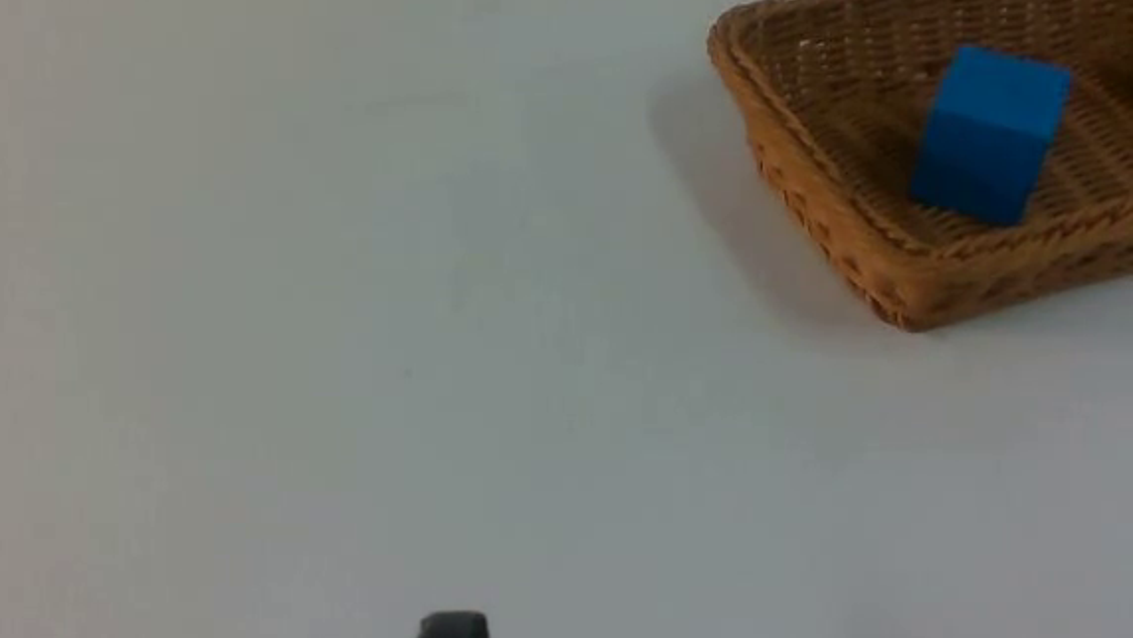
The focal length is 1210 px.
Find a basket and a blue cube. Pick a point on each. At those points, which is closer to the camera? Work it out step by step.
Basket: at (830, 70), depth ~ 59.3 cm
Blue cube: at (999, 104), depth ~ 51.1 cm
Compare the depths: 51.1 < 59.3
Answer: blue cube
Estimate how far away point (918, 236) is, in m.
0.537
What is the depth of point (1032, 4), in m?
0.606
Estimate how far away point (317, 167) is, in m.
0.601
